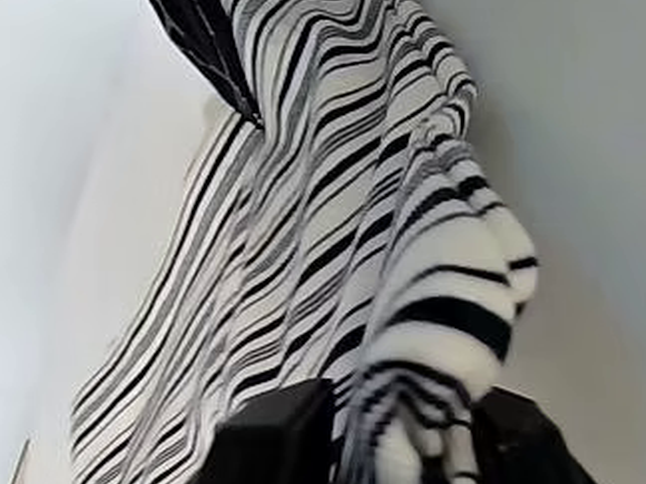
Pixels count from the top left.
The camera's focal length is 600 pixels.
The front-to-back separation from pixel (345,180) back to pixel (170,331) is 12cm.
The z-distance from the camera to pixel (347,86) is 20cm.
Measured point to point, pixel (345,180) and pixel (381,38) are 5cm apart.
In camera coordinates, pixel (226,375) has a depth of 21cm.
In terms of distance to the camera, between pixel (329,405) and pixel (381,38) the larger belongs to pixel (381,38).
Looking through the camera, pixel (266,48) is about 22cm away.
In the real scene, pixel (329,405) and pixel (266,48) are separated by 17cm, point to point.
